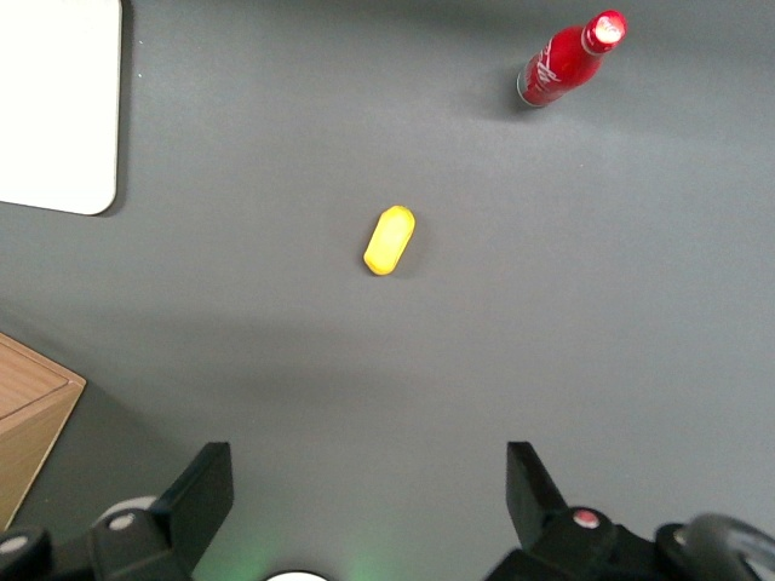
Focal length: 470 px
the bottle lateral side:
Right
